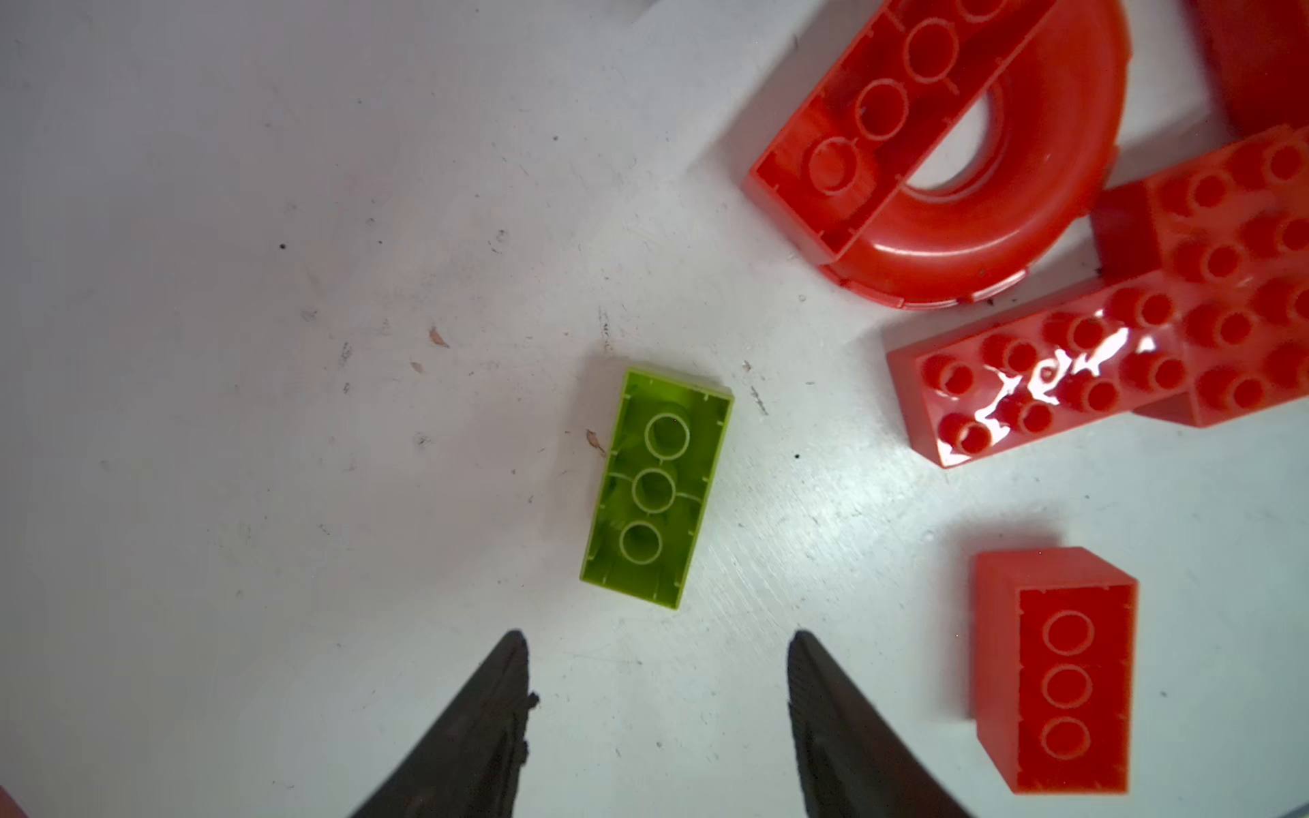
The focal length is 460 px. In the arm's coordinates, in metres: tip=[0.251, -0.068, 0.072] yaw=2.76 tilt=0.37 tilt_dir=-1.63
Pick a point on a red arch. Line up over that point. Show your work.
Red arch: pixel (992, 212)
Going straight down, the gripper lands at: (667, 562)
Offset right in the image ≈ 0.087 m
Offset up in the image ≈ 0.094 m
Image right, in the arm's axes = (cos(yaw), sin(yaw)) = (cos(2.76), sin(2.76)) = (-0.928, 0.372)
Image up, in the arm's axes = (-sin(yaw), cos(yaw)) = (-0.372, -0.928)
Move = offset right * image right + offset up * image up = 0.087 * (-0.928, 0.372) + 0.094 * (-0.372, -0.928) = (-0.116, -0.055) m
Target = tip + move = (0.251, -0.068) + (-0.116, -0.055) = (0.135, -0.123) m
Distance to move = sqrt((-0.116)^2 + (-0.055)^2) = 0.128 m
Lined up before moving (within 0.02 m)? 0.128 >= 0.02, so no
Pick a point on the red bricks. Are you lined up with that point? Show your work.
Red bricks: pixel (1048, 369)
Going straight down, the gripper lands at: (667, 562)
Offset right in the image ≈ 0.101 m
Offset up in the image ≈ 0.055 m
Image right, in the arm's axes = (cos(yaw), sin(yaw)) = (cos(2.76), sin(2.76)) = (-0.928, 0.372)
Image up, in the arm's axes = (-sin(yaw), cos(yaw)) = (-0.372, -0.928)
Move = offset right * image right + offset up * image up = 0.101 * (-0.928, 0.372) + 0.055 * (-0.372, -0.928) = (-0.114, -0.013) m
Target = tip + move = (0.251, -0.068) + (-0.114, -0.013) = (0.137, -0.081) m
Distance to move = sqrt((-0.114)^2 + (-0.013)^2) = 0.115 m
Lined up (within 0.02 m)? 0.115 >= 0.02, so no
